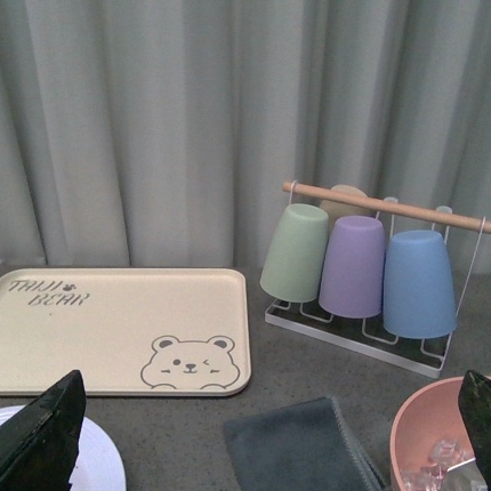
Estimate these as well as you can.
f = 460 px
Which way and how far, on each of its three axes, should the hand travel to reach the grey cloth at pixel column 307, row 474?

Right: 2.6 inches / down: 11.4 inches / forward: 7.6 inches.

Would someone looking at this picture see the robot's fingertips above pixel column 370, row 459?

Yes.

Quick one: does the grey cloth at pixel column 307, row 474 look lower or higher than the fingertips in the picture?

Lower.

